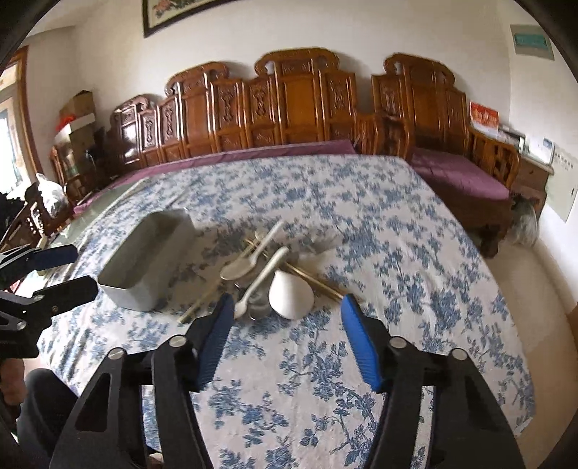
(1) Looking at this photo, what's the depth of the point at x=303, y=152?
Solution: 1093 mm
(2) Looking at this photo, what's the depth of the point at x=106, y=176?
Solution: 1429 mm
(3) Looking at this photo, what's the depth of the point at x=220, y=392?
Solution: 191 mm
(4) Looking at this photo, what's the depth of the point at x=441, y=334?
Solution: 208 mm
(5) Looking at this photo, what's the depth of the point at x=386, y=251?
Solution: 332 mm
